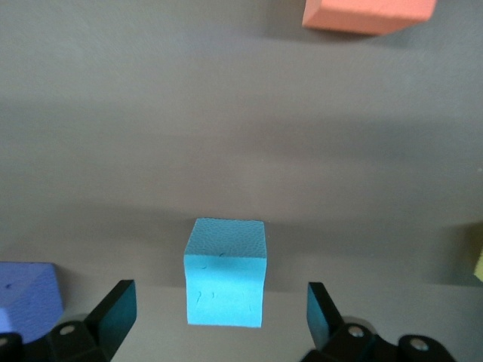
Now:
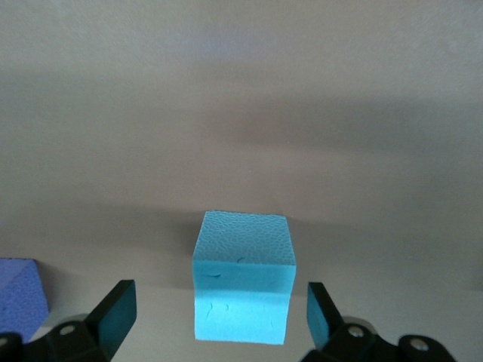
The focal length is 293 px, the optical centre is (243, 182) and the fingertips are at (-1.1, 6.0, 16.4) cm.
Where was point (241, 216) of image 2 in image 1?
[226, 222]
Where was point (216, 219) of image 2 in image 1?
[205, 225]
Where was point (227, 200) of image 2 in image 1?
[214, 208]
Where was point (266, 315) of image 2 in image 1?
[245, 301]
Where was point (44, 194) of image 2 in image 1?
[62, 206]
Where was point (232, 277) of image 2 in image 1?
[216, 269]
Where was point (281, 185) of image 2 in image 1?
[259, 195]
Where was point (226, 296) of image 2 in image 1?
[212, 285]
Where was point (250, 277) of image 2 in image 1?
[230, 269]
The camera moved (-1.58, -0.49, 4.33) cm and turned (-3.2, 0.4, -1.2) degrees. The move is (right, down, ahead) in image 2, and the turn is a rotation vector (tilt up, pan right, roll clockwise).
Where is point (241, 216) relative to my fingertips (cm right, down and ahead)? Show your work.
In image 1: (226, 222)
Lens distortion: small
Corrected for the turn = (226, 222) rotated by (3.2, -0.4, 1.2) degrees = (223, 205)
Parallax in x = 223 - 241 = -18 px
Pixels from centre = 223 - 243 = -20 px
Depth = (focal length · move right - pixels from centre · move ahead) / parallax = (293 · (-1.58) - (-20) · 4.33) / (-18) = (-462.94 - (-86.6)) / (-18) = -376.34 / (-18) = 20.9 cm
Right of the camera = (x - centre x) · depth / focal length = (241 - 243) · 20.9 / 293 = -0.1 cm
Down from the camera = (y - centre y) · depth / focal length = (216 - 182) · 20.9 / 293 = 2.4 cm
Offset = (right, down, depth) - fingertips = (-0.1, 2.4, 20.9) - (-1.1, 6.0, 16.4) = (1.0, -3.6, 4.5) cm
Between the fingers? no
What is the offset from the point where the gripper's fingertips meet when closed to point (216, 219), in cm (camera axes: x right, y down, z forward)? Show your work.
In image 1: (205, 225)
Lens distortion: small
Corrected for the turn = (205, 225) rotated by (3.2, -0.4, 1.2) degrees = (202, 208)
Parallax in x = 202 - 216 = -14 px
Pixels from centre = 202 - 243 = -41 px
Depth = (focal length · move right - pixels from centre · move ahead) / parallax = (293 · (-1.58) - (-41) · 4.33) / (-14) = (-462.94 - (-177.53)) / (-14) = -285.41 / (-14) = 20.4 cm
Right of the camera = (x - centre x) · depth / focal length = (216 - 243) · 20.4 / 293 = -1.9 cm
Down from the camera = (y - centre y) · depth / focal length = (219 - 182) · 20.4 / 293 = 2.6 cm
Offset = (right, down, depth) - fingertips = (-1.9, 2.6, 20.4) - (-1.1, 6.0, 16.4) = (-0.8, -3.4, 4.0) cm
Between the fingers? no
